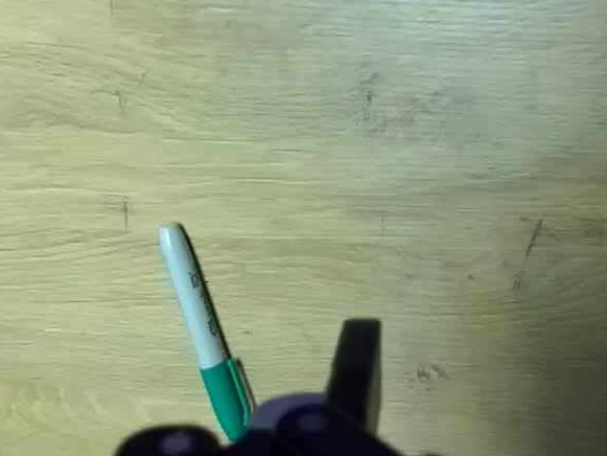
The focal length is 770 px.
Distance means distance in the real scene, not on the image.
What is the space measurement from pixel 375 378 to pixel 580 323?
32.2 cm

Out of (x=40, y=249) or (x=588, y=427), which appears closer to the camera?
(x=588, y=427)

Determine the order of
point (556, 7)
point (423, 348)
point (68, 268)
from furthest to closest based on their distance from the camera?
point (68, 268)
point (423, 348)
point (556, 7)

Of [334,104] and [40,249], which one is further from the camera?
[40,249]

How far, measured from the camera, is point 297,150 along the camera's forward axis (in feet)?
1.46

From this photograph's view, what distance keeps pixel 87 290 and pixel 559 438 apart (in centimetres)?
30.8

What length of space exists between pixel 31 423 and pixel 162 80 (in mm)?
254

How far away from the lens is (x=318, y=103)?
0.43 meters

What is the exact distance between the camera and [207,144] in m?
0.46

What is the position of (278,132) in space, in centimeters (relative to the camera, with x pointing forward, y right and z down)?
(44.4, -1.3, -5.3)

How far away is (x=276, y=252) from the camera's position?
463 millimetres

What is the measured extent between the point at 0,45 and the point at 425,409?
12.76 inches

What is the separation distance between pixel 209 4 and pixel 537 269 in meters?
0.23

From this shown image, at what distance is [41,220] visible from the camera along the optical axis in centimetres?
49.9

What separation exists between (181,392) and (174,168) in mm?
146

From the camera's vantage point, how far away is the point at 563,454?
0.45m

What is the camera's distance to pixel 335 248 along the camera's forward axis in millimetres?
452

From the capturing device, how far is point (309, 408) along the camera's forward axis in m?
0.12

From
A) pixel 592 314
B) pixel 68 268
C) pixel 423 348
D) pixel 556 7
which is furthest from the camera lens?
pixel 68 268

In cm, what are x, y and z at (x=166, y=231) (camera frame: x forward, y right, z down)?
(47.5, -7.9, 0.3)

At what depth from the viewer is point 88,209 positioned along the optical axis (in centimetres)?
48.8

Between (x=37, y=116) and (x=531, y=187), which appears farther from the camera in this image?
(x=37, y=116)

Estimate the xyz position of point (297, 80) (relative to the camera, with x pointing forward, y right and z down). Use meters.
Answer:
(0.434, -0.002, -0.081)
